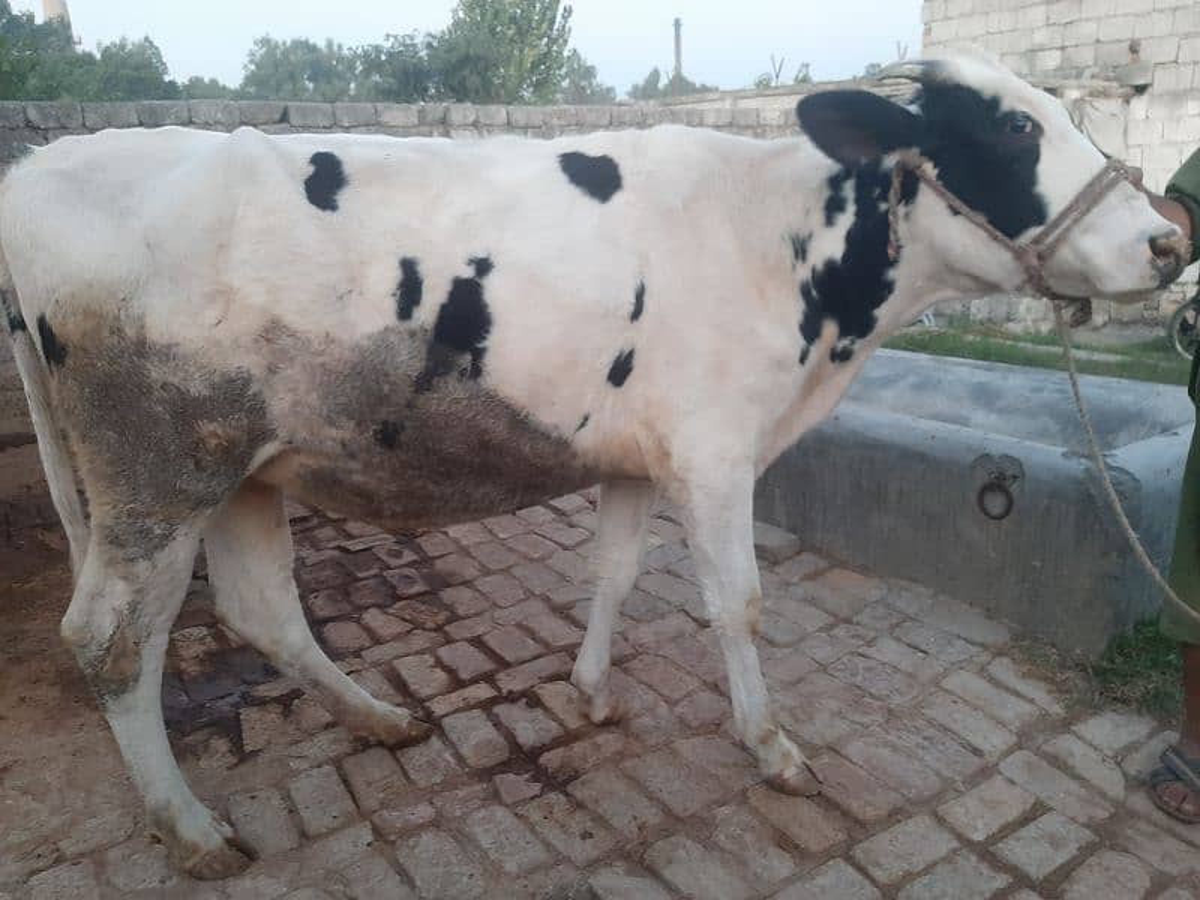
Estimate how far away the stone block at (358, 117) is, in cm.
705.1
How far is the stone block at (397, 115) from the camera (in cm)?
724.2
